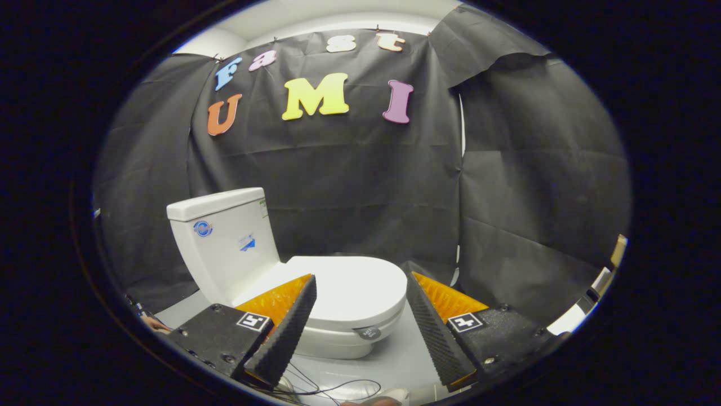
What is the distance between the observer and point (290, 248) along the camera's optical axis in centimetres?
113.9

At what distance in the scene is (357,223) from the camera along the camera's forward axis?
1.105 m

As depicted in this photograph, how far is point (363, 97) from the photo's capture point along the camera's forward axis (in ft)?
2.738

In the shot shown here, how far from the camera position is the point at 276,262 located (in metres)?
0.628

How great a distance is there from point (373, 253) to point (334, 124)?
3.058 feet

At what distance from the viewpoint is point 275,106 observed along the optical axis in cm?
81.2

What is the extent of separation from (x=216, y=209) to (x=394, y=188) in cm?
90.4

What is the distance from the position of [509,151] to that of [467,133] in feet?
0.993

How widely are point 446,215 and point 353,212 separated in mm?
548

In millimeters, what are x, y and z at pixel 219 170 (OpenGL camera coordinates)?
(-963, 270, -884)

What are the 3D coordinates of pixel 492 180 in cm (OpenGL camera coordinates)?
(54.4, 12.5, -63.1)

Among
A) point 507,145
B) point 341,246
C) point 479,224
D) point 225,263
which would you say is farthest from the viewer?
point 341,246

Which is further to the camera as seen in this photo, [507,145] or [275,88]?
[275,88]

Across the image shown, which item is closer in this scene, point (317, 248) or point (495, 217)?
point (495, 217)

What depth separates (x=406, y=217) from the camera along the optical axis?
109.6cm

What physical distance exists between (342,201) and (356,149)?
351mm

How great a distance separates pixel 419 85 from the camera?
799 millimetres

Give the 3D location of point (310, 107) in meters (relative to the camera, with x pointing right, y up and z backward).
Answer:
(-0.306, 0.621, -0.827)

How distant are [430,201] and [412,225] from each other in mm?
213

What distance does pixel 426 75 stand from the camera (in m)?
0.764

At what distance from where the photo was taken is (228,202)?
395 mm

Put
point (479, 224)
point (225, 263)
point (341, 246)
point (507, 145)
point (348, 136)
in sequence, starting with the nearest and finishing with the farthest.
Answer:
point (225, 263)
point (507, 145)
point (479, 224)
point (348, 136)
point (341, 246)

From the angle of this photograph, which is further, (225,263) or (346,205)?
(346,205)
